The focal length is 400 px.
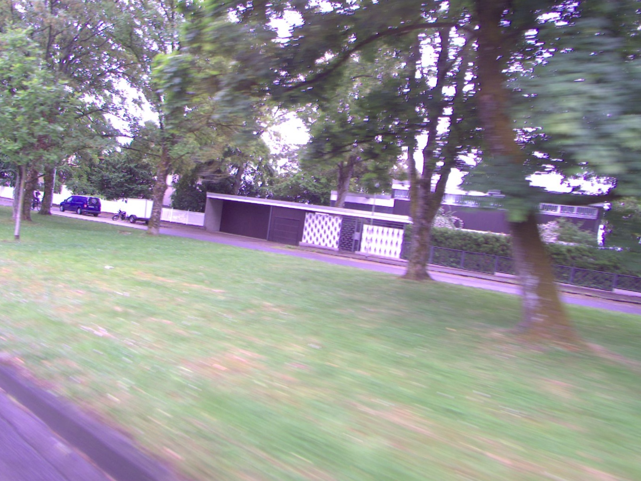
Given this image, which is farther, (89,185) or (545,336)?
(89,185)

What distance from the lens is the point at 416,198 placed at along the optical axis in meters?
14.3

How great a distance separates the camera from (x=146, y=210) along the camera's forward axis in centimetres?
3395

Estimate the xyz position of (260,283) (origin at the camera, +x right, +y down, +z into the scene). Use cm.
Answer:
(-143, 100, 947)

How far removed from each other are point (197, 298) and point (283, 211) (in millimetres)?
26136

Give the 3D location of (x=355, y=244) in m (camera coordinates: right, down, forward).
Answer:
(2.83, 0.34, 31.92)

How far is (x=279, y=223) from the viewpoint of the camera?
33176 mm

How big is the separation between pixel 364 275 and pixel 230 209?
26680mm

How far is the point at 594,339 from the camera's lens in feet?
22.0

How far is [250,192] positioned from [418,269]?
31.9 meters

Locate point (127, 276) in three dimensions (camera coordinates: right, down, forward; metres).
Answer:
(-4.21, 0.75, 8.73)

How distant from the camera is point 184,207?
38.6m

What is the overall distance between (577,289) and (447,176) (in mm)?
15431

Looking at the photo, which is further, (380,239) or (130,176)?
(130,176)

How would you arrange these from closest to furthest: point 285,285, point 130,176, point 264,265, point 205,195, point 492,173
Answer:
point 492,173
point 285,285
point 264,265
point 205,195
point 130,176

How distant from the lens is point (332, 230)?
30737mm

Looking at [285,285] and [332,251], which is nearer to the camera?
[285,285]

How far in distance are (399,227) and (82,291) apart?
23.3m

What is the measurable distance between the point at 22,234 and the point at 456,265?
22.9 m

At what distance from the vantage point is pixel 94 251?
11.6m

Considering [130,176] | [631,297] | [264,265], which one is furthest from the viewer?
[130,176]

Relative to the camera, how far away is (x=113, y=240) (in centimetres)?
1648

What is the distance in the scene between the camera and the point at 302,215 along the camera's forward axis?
32.1 metres
